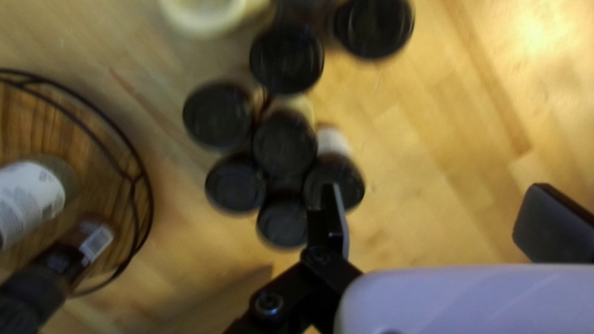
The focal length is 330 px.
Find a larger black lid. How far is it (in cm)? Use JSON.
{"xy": [374, 22], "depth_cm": 18.0}
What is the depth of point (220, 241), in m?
0.371
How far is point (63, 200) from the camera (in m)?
0.289
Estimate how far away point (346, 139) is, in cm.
31.8
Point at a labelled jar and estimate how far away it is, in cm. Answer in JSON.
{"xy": [221, 107], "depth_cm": 20.1}
